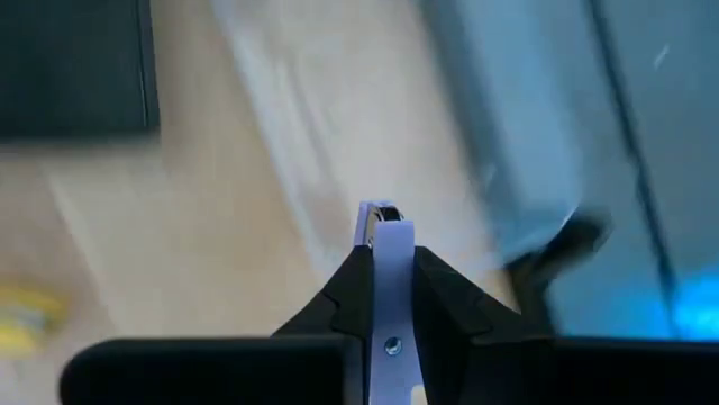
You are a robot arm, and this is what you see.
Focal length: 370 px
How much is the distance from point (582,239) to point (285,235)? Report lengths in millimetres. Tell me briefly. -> Between point (582,239) and point (285,235), the distance is 225 mm.
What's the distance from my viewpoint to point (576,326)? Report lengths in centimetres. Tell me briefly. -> From the viewpoint of this photo, point (576,326) is 29.2 cm away.
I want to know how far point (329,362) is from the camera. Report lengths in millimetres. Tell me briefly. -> Point (329,362) sits 34 mm from the camera.
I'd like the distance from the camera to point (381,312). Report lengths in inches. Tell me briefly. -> From the viewpoint of this photo, point (381,312) is 3.6 in away.
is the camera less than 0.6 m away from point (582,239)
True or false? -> true
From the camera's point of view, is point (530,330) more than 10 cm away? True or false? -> false
